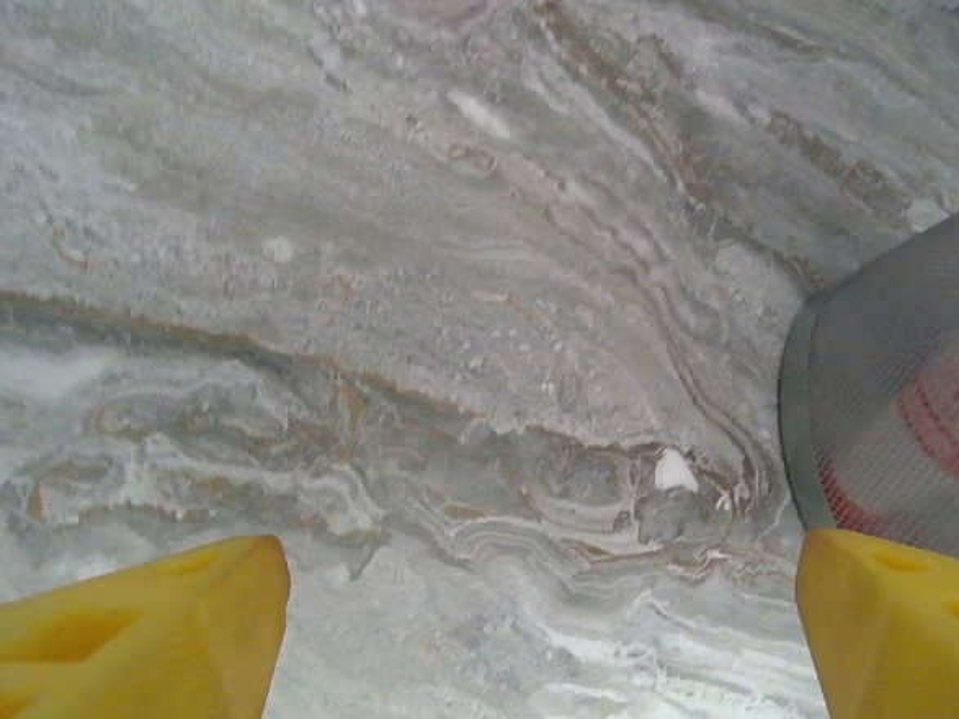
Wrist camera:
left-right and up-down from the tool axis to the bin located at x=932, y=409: 15.2 cm right, 6.2 cm down.
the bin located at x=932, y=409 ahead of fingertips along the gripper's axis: 14.1 cm.
